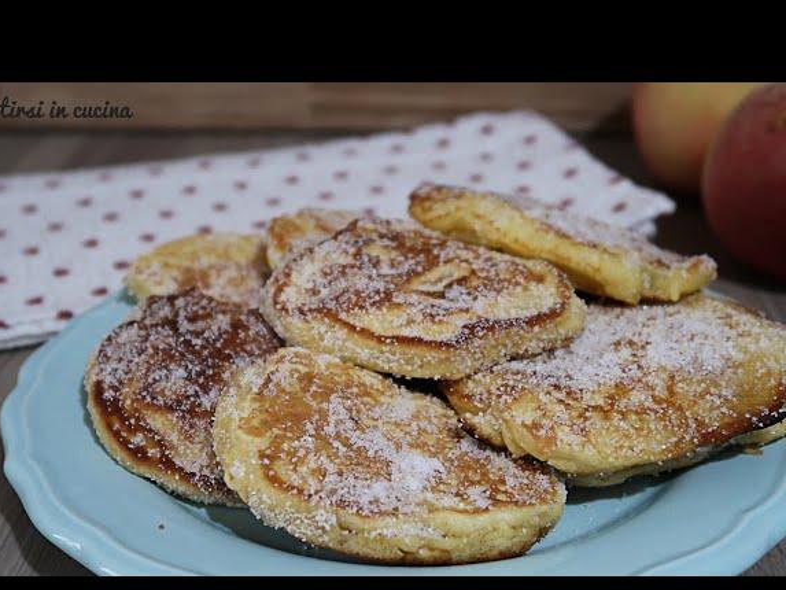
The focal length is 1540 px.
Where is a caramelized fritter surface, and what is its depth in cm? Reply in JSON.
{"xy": [373, 467], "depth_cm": 39.3}
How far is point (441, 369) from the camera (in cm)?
41.4
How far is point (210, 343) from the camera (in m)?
0.445
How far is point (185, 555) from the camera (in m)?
0.384
